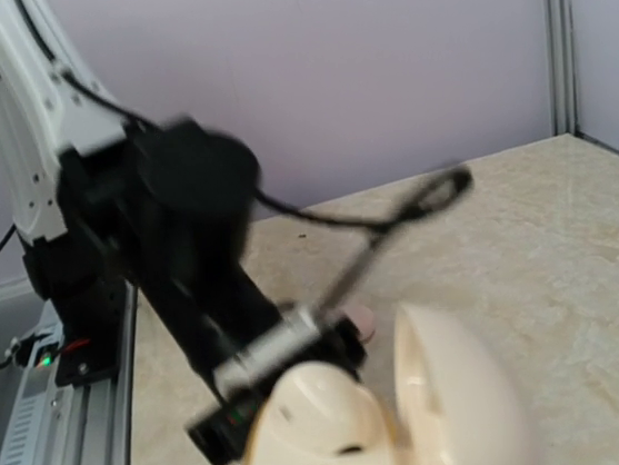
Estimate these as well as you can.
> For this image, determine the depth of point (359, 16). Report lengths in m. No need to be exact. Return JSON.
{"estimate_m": 0.78}
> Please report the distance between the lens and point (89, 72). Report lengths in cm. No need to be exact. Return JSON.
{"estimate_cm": 37}
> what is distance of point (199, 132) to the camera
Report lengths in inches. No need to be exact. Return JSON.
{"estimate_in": 11}
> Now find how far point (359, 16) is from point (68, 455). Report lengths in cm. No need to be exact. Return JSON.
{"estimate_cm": 67}
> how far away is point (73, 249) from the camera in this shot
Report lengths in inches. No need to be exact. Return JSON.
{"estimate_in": 22}
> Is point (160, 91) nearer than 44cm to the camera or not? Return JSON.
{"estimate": false}
